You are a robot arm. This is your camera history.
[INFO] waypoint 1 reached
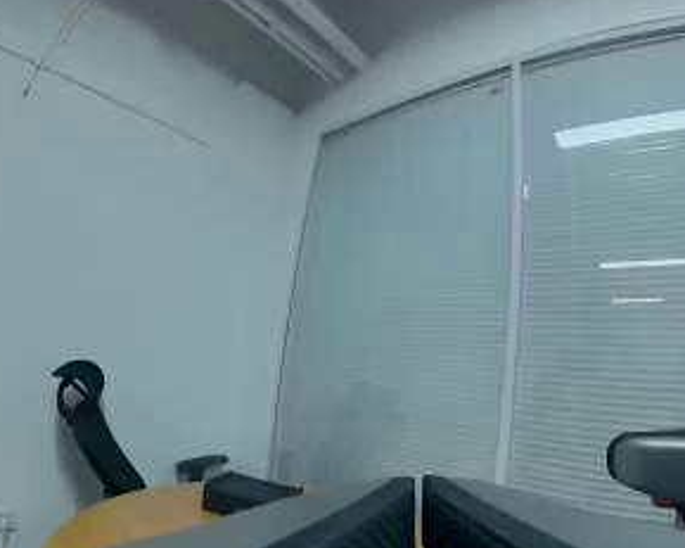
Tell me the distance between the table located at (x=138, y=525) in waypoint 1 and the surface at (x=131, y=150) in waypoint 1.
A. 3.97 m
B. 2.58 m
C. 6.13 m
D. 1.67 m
D.
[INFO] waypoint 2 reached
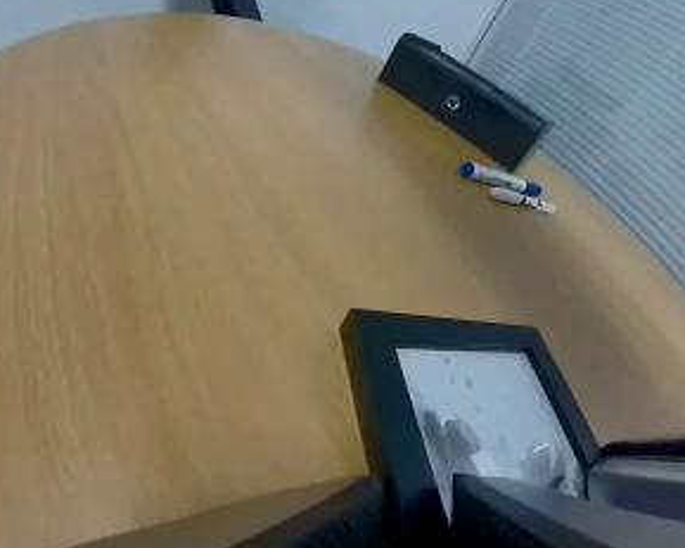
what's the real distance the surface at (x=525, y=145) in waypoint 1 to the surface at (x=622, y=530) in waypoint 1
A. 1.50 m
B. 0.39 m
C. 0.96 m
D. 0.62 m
A.
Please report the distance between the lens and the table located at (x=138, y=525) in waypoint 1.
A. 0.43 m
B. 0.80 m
B.
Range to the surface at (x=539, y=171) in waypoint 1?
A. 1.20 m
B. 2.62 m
A.
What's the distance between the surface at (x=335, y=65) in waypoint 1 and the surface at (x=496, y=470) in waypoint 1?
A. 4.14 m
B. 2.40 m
B.
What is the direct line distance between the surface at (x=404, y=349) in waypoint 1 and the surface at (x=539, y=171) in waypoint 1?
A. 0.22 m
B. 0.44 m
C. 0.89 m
C.
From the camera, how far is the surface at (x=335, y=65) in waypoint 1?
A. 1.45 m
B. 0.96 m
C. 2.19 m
C.
